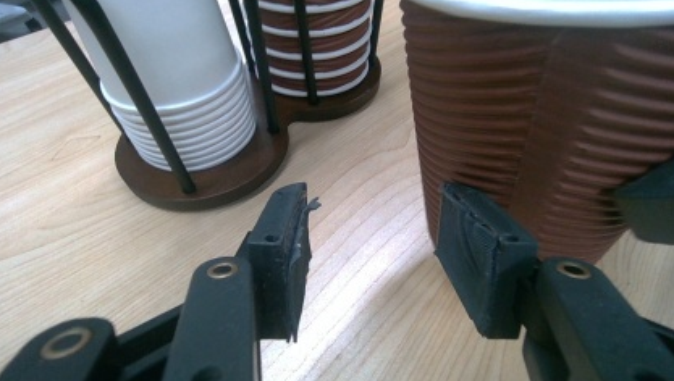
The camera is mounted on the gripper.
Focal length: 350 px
What's the depth to pixel (x=484, y=326)?
Answer:
7.7 cm
Is pixel (x=104, y=150) in excess of 50 cm from the lens? Reply YES or NO.
Answer:
NO
pixel (x=338, y=204) further from lens than pixel (x=464, y=192)
Reply YES or NO.
Answer:
YES
